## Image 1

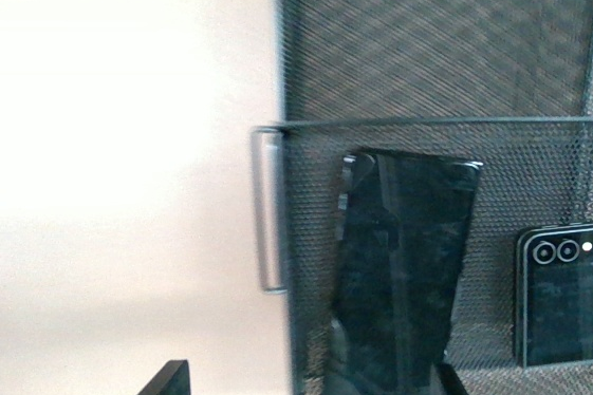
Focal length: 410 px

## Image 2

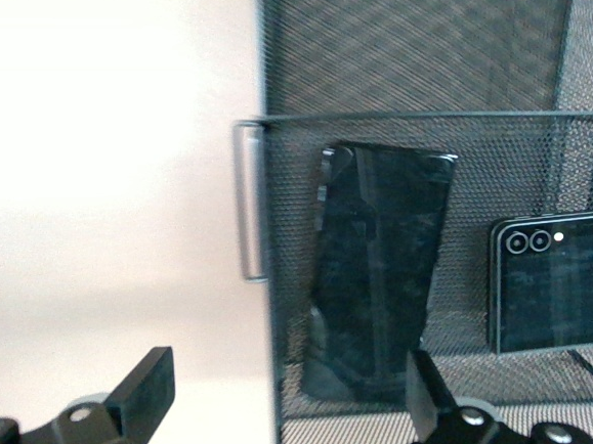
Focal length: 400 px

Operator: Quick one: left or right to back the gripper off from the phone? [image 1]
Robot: left
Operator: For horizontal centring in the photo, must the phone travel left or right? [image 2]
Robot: left
